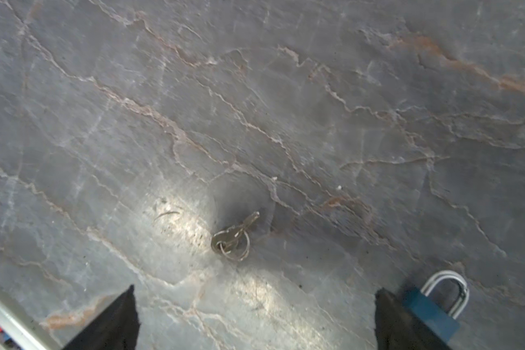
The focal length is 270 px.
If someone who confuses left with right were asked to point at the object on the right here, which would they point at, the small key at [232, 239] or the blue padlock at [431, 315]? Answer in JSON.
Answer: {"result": "the small key"}
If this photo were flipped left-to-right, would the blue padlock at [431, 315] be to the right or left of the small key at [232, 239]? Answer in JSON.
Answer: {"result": "left"}
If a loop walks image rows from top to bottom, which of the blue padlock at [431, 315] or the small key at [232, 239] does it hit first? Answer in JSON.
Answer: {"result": "the small key"}
